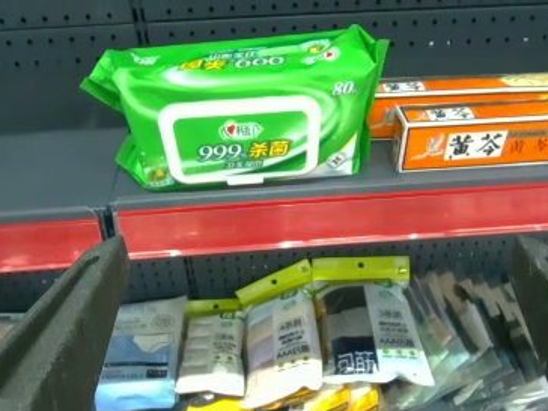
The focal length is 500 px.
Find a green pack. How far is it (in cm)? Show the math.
Location: (235, 116)
Edge pixels: (233, 41), (247, 183)
Size in pixels = sqrt((247 - 233)**2 + (183 - 41)**2) = 143 px
Actual size ~ 10.5 cm
Distance from the camera = focal length * actual size / size in pixels = 500 * 10.5 / 143 = 36.7 cm
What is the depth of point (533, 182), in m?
0.42
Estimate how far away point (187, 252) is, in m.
0.41
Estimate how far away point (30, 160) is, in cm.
45.9
